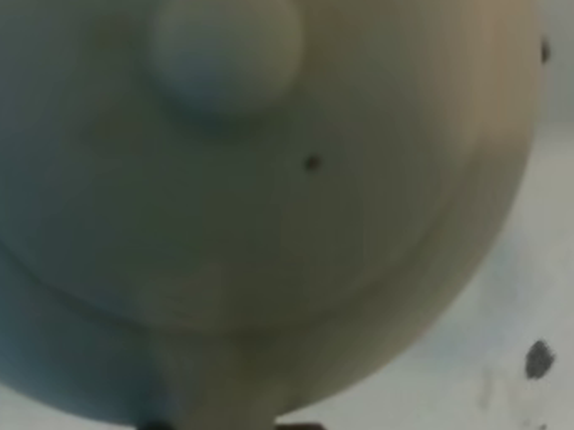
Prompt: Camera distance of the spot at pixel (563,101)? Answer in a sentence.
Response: In this image, the depth of the spot at pixel (563,101) is roughly 19.1 centimeters.

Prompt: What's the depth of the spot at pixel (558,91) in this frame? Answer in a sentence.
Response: The camera sees the spot at pixel (558,91) at a depth of 19.0 centimeters.

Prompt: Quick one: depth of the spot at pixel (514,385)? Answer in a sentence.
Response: In camera coordinates, the spot at pixel (514,385) has a depth of 19.7 centimeters.

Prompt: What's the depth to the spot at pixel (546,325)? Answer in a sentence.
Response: The spot at pixel (546,325) lies at roughly 19.6 centimeters from the camera.

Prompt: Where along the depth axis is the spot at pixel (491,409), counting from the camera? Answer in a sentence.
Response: The camera is separated from the spot at pixel (491,409) by 19.7 centimeters.

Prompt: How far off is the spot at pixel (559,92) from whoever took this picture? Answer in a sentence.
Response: The distance from the camera to the spot at pixel (559,92) is 19.0 centimeters.

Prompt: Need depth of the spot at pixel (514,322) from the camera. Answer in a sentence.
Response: Along the camera's viewing axis, the spot at pixel (514,322) is 19.5 centimeters out.

